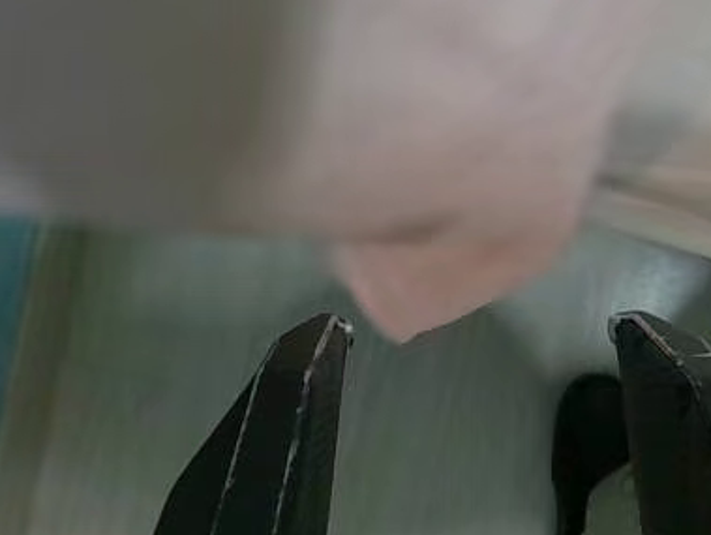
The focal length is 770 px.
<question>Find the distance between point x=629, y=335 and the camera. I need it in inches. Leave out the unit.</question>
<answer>4</answer>
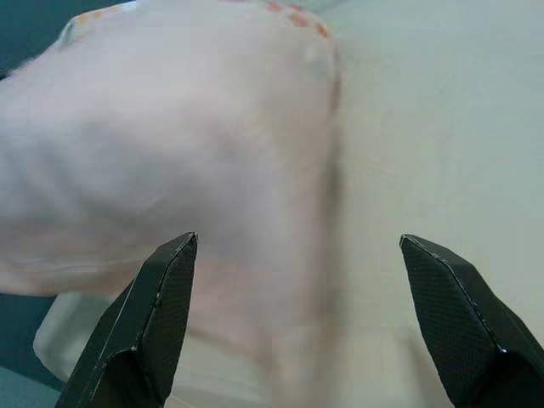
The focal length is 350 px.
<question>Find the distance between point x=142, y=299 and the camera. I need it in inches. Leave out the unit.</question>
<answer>3</answer>
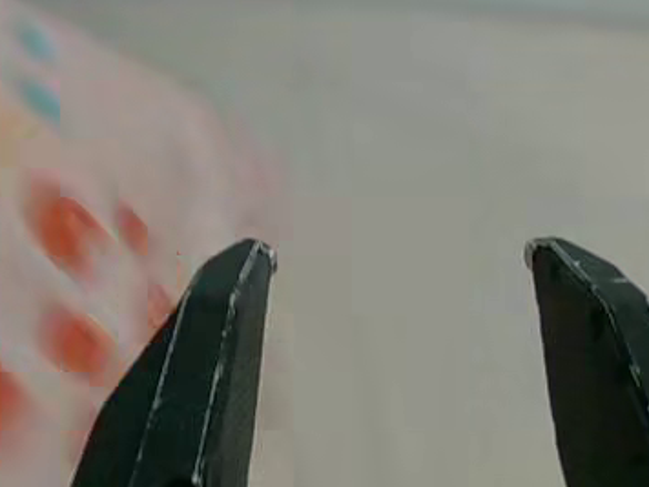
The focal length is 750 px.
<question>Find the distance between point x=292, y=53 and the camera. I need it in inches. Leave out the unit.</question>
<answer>30</answer>
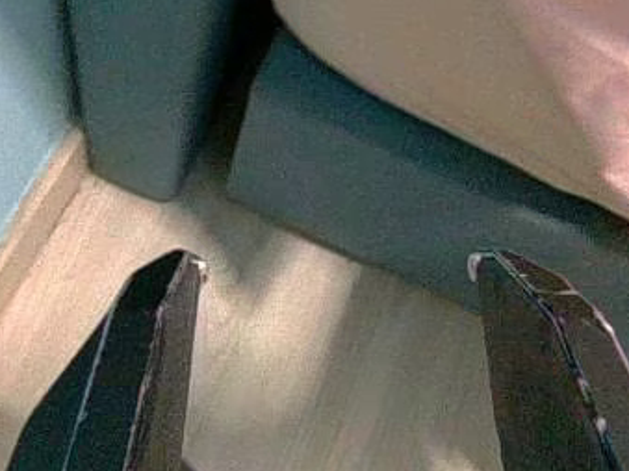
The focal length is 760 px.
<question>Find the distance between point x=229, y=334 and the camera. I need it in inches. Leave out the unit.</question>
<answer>25</answer>
